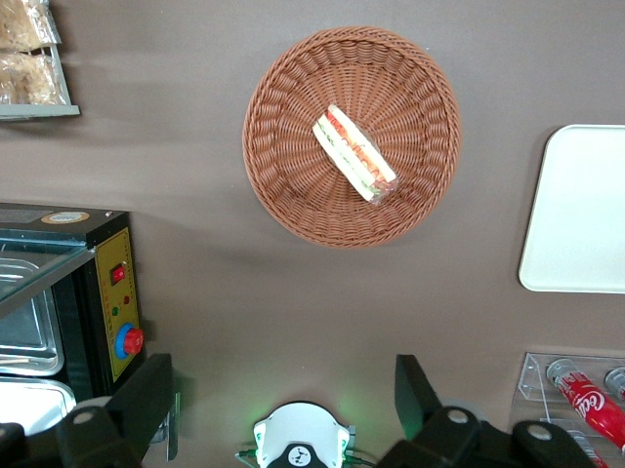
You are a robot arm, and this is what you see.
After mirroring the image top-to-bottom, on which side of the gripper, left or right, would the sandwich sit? right
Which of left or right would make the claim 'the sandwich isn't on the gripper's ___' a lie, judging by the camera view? right
